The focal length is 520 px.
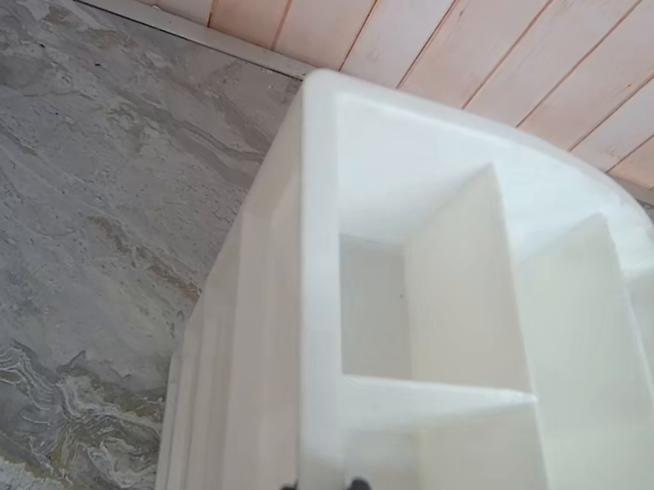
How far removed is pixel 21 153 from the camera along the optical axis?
0.360m

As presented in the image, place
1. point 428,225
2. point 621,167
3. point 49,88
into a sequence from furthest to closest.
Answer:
point 621,167 → point 49,88 → point 428,225

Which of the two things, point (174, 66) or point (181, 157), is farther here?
point (174, 66)

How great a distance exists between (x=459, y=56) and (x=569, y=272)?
0.357m

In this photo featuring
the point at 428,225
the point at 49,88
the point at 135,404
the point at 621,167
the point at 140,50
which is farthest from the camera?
the point at 621,167

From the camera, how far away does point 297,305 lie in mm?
102

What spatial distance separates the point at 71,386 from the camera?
0.318 m

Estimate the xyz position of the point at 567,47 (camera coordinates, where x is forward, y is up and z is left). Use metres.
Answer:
(0.479, 0.175, -0.226)

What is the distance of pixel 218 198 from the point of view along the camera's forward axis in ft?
1.315

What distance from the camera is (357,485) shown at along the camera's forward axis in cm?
9.3

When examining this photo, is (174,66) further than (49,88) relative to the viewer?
Yes

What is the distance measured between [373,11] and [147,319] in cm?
31.5

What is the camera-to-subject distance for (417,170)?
168 mm

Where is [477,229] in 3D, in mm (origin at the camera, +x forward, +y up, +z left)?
(170, 5, -49)

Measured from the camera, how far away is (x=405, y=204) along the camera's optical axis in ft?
0.600

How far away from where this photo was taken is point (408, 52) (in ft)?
1.627

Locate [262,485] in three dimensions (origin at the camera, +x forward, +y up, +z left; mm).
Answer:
(114, -48, 14)

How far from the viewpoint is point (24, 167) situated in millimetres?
357

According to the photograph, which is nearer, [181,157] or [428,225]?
[428,225]

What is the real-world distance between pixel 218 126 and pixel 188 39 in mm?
90

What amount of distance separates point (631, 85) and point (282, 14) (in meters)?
0.350

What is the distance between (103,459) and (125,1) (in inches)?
13.58

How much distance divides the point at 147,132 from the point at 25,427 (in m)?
0.207
